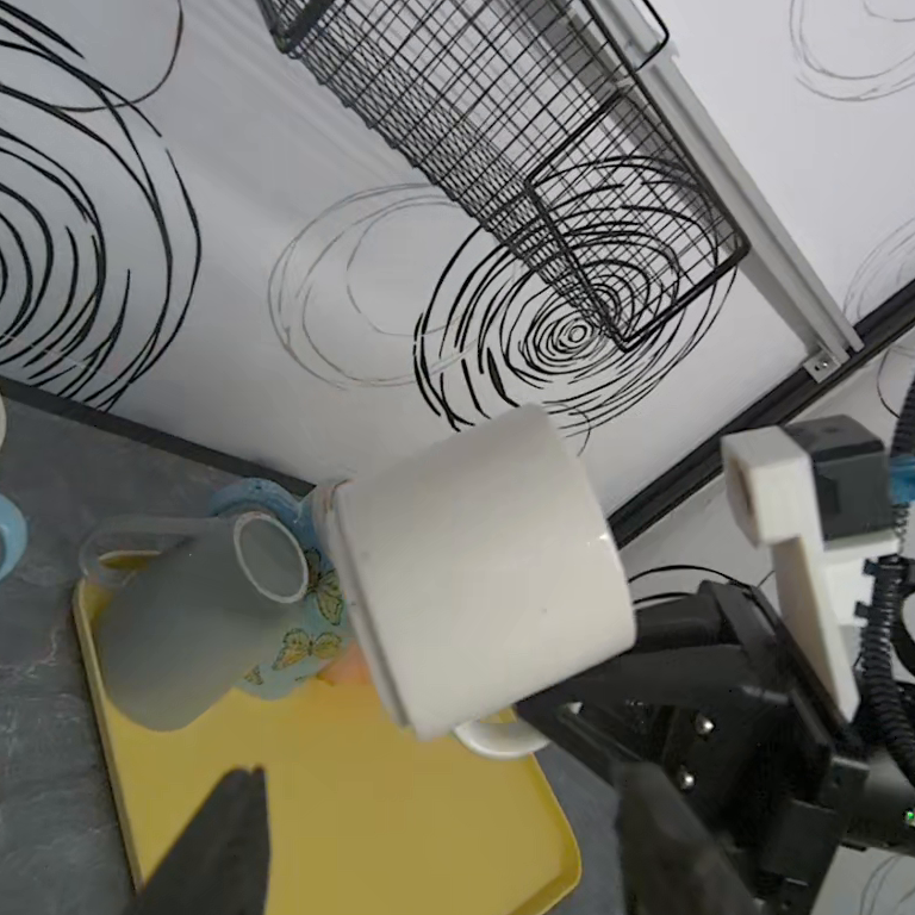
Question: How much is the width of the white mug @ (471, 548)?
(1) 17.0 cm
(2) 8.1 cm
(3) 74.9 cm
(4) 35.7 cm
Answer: (2)

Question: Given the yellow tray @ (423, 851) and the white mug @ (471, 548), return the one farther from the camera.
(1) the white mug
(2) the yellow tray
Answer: (2)

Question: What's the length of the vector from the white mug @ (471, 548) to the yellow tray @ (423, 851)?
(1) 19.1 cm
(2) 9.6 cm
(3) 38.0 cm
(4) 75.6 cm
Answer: (3)

